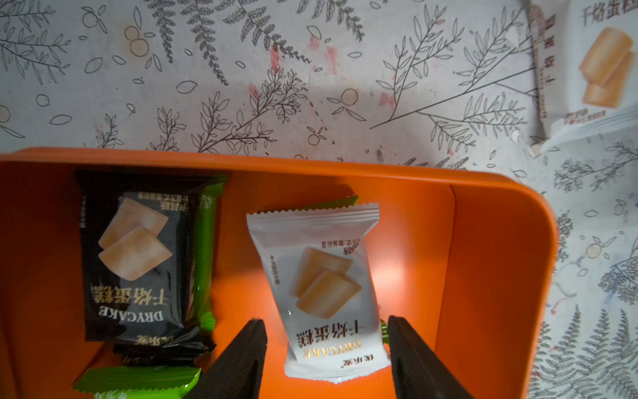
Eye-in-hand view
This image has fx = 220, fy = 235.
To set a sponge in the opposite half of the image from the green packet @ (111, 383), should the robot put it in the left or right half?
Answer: right
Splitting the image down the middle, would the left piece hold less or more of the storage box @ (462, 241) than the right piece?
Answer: less
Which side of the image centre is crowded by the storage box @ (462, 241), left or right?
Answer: right
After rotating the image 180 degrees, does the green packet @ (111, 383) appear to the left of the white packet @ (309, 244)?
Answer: no
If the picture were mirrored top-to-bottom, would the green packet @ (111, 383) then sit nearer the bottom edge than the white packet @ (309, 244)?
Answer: no
